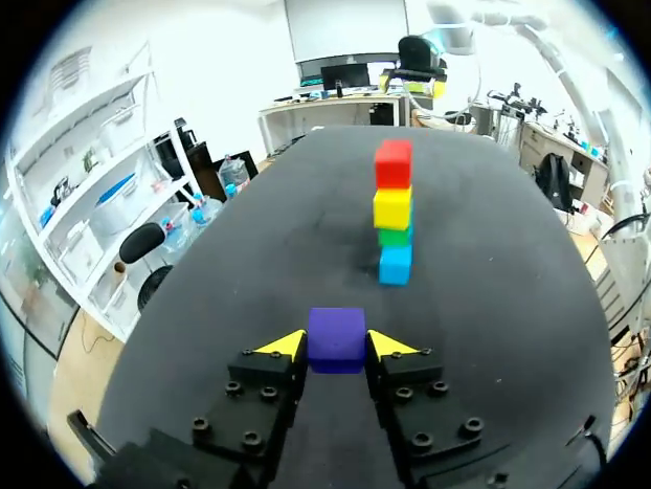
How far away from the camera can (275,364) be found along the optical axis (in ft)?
0.24

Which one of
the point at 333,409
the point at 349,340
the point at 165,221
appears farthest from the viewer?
the point at 165,221

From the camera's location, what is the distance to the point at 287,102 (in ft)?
7.96

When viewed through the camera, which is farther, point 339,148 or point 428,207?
point 339,148

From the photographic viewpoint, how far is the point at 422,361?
7.0 cm

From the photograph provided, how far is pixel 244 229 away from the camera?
0.34m

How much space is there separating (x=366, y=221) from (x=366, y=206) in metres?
0.04

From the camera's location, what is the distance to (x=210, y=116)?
1863mm

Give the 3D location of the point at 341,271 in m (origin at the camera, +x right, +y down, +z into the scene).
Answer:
(0.018, 0.031, 0.251)

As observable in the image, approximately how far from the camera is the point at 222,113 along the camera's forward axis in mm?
1979

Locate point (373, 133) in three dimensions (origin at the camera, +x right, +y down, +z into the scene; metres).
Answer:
(0.150, -0.360, 0.638)

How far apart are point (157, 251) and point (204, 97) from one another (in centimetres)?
175.8

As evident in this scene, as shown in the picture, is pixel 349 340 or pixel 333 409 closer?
pixel 349 340

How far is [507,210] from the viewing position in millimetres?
280

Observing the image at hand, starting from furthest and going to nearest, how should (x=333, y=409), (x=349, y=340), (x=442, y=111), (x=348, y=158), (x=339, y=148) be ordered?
(x=442, y=111)
(x=339, y=148)
(x=348, y=158)
(x=333, y=409)
(x=349, y=340)

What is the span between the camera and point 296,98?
2.33 m

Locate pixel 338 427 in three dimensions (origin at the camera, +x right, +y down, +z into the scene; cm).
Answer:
(0.8, 14.6, 13.1)

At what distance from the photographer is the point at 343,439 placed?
123 millimetres

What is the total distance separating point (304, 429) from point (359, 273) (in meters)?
0.17

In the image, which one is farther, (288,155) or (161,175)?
(161,175)

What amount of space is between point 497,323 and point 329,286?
0.19 m

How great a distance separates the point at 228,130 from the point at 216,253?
246.9cm

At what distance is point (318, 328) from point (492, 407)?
0.572 feet
